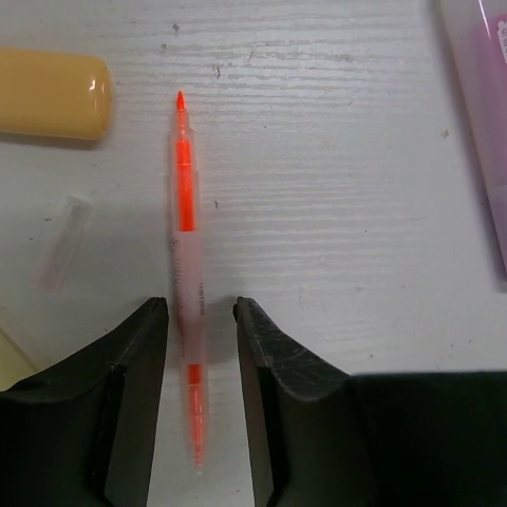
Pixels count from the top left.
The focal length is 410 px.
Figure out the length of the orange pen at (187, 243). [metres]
It comes to about 0.143 m.

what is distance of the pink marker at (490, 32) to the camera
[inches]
Its depth is about 5.1 in.

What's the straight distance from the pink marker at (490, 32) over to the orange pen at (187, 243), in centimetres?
That's roughly 11.9 cm.

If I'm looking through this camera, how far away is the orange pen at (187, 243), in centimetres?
Its depth is about 14.4 cm.

